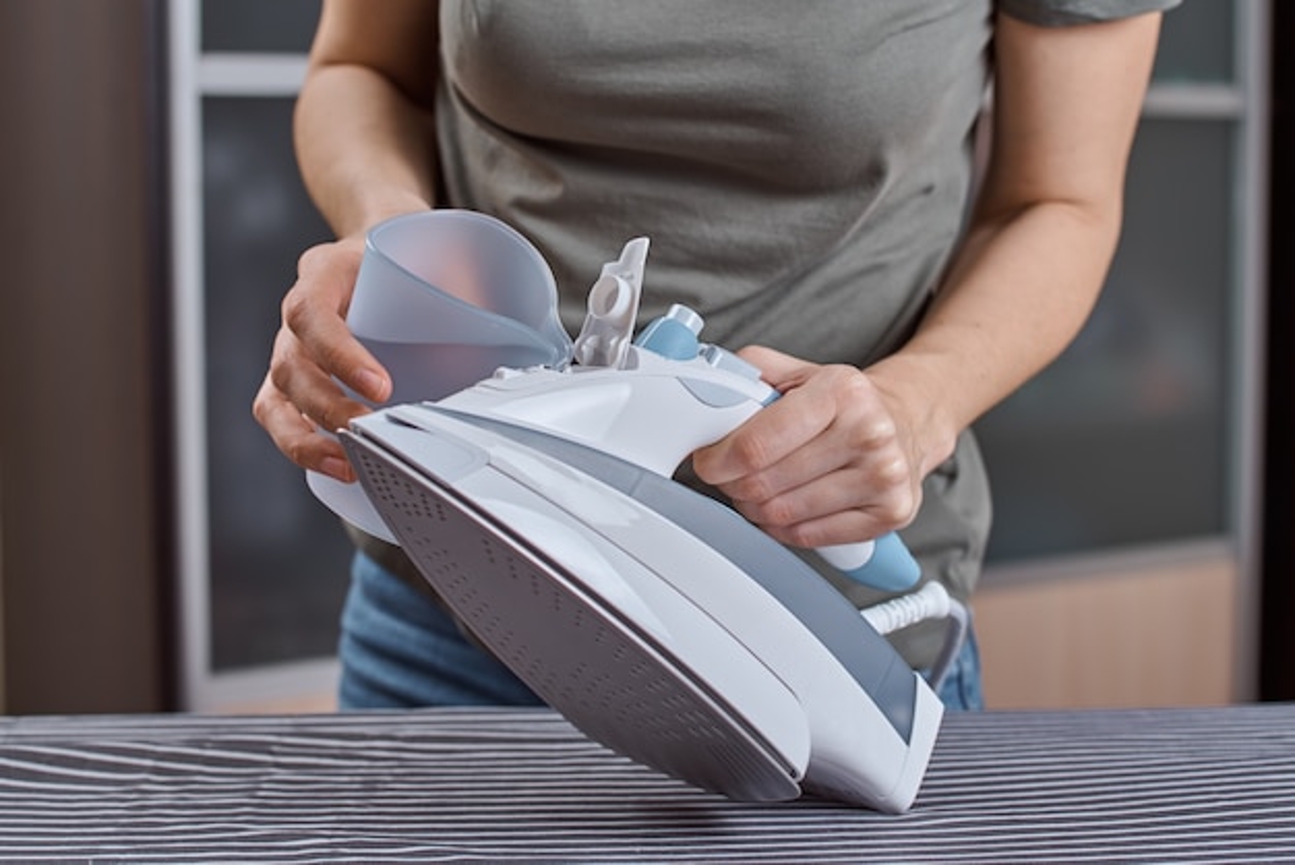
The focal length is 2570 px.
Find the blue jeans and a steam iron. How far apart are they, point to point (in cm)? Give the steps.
Blue jeans: at (456, 671), depth ≈ 137.6 cm
Steam iron: at (646, 565), depth ≈ 103.0 cm
Difference across the image ≈ 12.6 cm
Depth difference = 137.6 - 103.0 = 34.6 cm
Distance = sqrt(difference across the image^2 + depth difference^2) = sqrt(12.6^2 + 34.6^2) = 36.8 cm
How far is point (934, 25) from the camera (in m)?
1.31
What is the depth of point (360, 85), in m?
1.44
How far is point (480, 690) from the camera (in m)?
1.38
